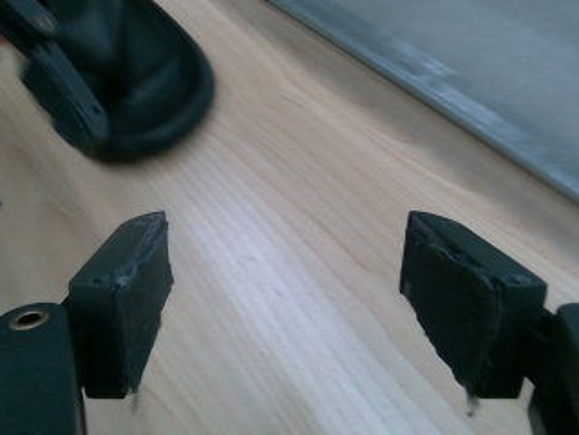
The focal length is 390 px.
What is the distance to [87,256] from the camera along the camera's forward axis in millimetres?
210

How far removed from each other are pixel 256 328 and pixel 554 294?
0.158 metres

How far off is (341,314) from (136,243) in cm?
14.3

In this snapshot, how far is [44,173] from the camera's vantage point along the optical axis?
0.238m

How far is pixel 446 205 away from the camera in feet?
0.806

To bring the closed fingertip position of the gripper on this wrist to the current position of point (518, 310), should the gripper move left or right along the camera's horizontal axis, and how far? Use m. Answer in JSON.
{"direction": "right", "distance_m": 0.041}

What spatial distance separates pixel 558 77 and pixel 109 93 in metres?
0.329

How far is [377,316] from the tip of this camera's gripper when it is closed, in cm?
11.1

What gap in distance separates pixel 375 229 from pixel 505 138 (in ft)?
0.385

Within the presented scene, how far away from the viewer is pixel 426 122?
0.930 ft

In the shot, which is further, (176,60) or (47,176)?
(176,60)

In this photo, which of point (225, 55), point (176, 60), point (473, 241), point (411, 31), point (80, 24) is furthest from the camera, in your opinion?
point (411, 31)

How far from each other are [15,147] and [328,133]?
21.2 cm

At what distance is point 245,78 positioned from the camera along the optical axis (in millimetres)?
298

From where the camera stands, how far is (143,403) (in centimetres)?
17.3

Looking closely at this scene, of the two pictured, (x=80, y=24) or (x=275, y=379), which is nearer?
(x=275, y=379)

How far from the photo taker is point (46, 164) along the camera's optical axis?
24.2 centimetres

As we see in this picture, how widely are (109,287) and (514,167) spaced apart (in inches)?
10.66

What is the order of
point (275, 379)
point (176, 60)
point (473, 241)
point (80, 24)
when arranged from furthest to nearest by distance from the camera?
point (176, 60) > point (80, 24) > point (275, 379) > point (473, 241)

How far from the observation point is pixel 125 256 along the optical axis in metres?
0.075

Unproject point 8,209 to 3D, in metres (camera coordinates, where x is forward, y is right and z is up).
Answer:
(0.222, -0.170, 0.005)

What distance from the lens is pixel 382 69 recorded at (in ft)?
1.003

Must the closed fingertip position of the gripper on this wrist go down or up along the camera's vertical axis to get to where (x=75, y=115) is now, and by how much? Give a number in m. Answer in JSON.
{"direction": "up", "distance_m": 0.047}

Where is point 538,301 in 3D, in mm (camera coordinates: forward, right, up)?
(71, 42, -14)

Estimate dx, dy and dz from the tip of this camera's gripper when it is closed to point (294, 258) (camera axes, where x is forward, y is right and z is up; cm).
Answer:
(10.6, 0.4, -1.6)

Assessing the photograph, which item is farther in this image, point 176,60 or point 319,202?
point 176,60

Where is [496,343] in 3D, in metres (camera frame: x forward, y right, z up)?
(0.073, 0.036, -0.022)
